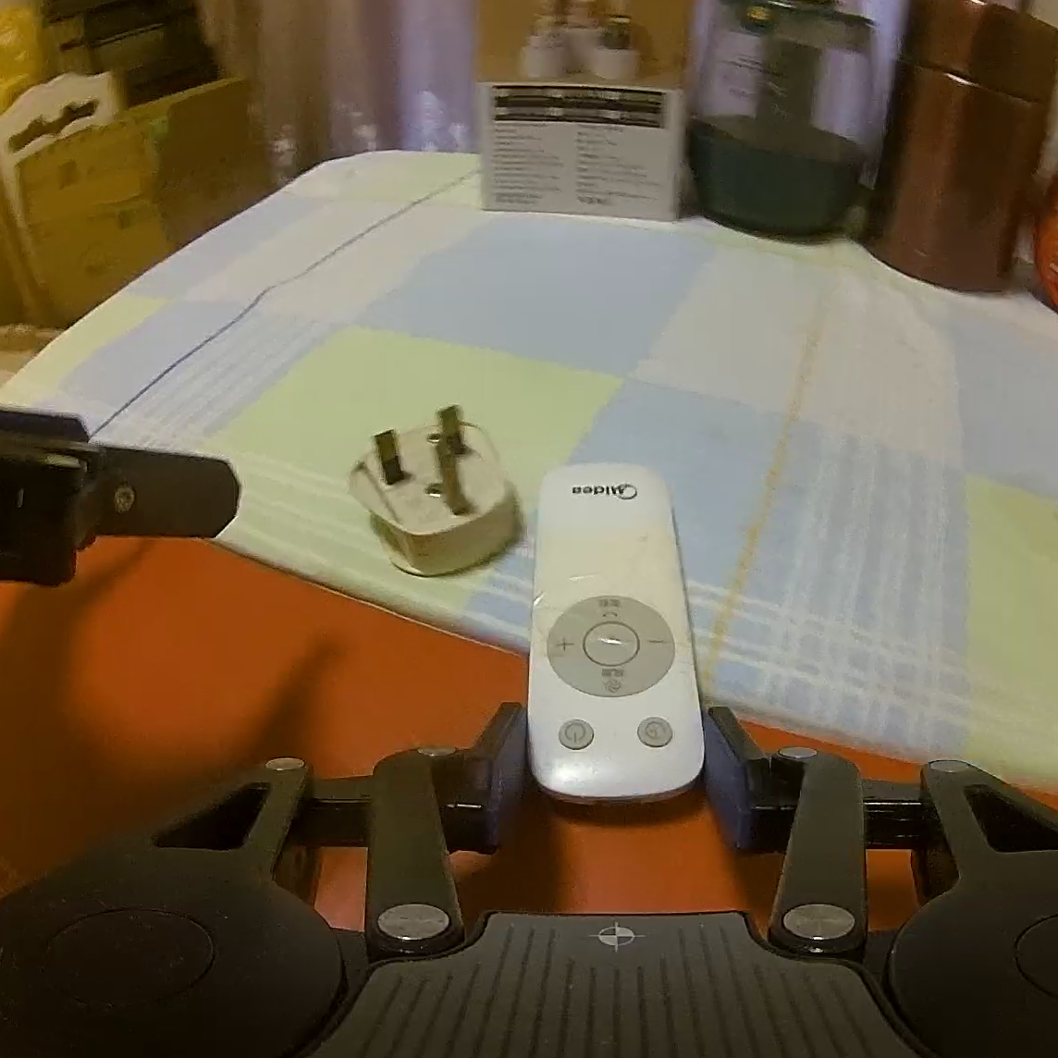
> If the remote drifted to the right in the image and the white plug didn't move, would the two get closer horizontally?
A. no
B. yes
A
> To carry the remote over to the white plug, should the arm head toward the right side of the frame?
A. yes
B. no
B
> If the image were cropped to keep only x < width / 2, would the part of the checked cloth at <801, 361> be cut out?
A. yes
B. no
A
